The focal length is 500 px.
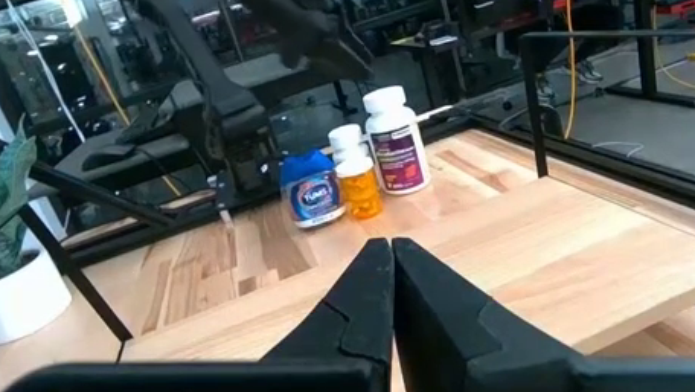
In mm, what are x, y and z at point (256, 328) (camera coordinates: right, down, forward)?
(-66, 96, 363)

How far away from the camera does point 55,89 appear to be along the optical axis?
3.278 metres

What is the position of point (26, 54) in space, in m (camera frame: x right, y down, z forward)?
(-2.117, -0.936, 3.192)

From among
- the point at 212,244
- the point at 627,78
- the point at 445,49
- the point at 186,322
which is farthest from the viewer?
the point at 627,78

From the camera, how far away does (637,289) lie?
286 mm

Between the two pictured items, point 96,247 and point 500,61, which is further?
point 500,61

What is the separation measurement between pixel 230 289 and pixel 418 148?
0.910 feet

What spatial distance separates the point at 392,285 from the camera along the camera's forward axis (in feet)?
0.270

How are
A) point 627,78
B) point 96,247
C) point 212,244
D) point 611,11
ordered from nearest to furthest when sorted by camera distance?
point 212,244 → point 96,247 → point 611,11 → point 627,78

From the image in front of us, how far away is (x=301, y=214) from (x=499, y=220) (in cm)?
26.2

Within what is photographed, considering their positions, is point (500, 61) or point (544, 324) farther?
point (500, 61)

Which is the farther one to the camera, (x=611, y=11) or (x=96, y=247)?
(x=611, y=11)

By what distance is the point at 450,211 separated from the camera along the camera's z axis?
0.541 meters

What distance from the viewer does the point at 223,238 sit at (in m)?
0.659

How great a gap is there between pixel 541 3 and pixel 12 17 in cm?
319.6

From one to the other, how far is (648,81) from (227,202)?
9.995 ft

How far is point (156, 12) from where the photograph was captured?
69.0 centimetres

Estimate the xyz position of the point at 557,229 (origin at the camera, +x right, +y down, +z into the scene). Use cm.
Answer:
(15.5, 2.4, 36.4)

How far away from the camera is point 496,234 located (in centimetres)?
38.5

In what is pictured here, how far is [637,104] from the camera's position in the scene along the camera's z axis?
2.912 metres

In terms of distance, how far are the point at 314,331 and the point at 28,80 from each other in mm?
3900

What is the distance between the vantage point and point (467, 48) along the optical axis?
243.9 cm

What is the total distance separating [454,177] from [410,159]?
63 millimetres
